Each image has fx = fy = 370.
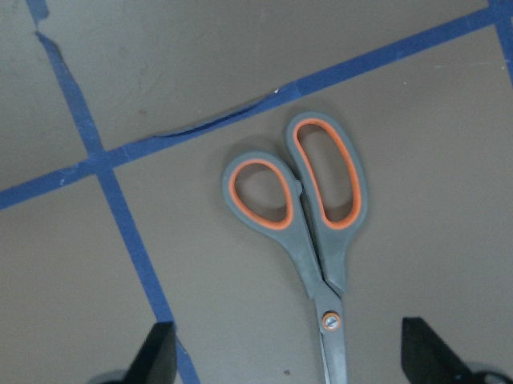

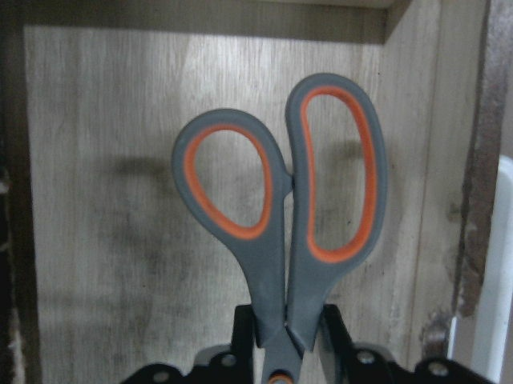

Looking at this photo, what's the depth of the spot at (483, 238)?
~13.2 centimetres
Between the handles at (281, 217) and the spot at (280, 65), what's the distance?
~8.7 centimetres
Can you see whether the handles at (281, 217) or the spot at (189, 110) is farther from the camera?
The spot at (189, 110)
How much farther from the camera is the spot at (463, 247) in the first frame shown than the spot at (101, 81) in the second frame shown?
3.8 centimetres
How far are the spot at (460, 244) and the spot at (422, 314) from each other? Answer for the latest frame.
~4.0 centimetres
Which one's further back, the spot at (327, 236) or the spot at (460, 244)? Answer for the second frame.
The spot at (327, 236)
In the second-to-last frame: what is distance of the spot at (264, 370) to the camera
~22.7 centimetres
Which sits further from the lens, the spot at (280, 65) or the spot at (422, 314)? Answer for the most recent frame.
The spot at (280, 65)
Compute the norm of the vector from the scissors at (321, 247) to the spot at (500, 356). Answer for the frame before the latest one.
~13.7 centimetres
